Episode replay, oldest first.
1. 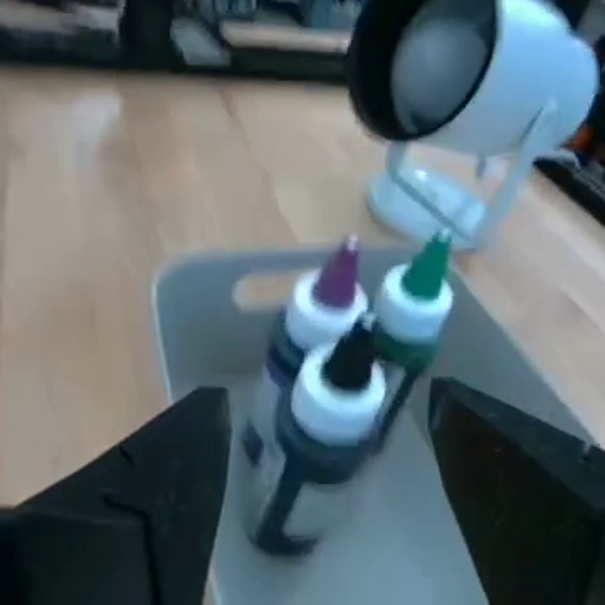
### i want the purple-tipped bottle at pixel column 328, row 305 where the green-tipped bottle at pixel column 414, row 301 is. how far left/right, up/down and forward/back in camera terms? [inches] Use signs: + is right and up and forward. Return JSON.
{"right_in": 1.3, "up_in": 0.0, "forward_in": 0.6}

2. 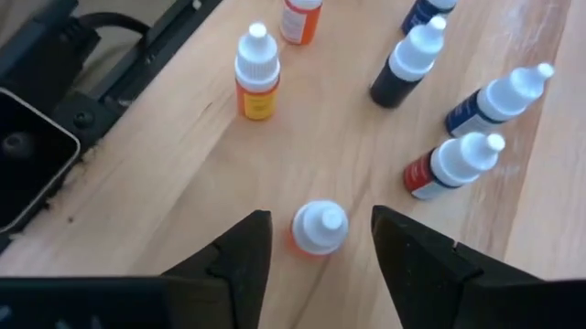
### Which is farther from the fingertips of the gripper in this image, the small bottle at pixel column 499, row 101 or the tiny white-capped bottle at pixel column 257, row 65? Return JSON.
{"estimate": "small bottle"}

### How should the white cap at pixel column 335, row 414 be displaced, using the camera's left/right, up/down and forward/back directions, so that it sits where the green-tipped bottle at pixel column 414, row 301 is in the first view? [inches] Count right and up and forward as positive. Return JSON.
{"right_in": 1.3, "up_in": 1.3, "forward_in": 1.5}

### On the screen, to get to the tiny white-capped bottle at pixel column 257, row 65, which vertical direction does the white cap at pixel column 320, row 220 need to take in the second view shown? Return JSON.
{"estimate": "up"}

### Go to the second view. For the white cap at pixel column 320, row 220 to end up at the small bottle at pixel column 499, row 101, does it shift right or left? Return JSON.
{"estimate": "right"}

